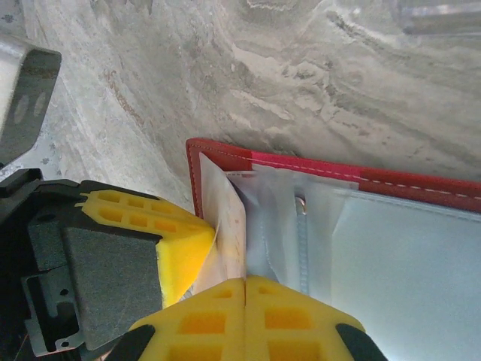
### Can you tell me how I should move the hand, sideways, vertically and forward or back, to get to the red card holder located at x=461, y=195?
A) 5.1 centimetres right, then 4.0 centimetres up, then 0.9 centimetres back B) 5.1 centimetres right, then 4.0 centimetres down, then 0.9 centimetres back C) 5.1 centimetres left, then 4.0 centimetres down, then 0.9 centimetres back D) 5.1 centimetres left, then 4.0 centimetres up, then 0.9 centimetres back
A

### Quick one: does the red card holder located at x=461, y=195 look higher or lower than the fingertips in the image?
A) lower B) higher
B

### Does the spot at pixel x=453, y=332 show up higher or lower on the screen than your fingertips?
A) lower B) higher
A

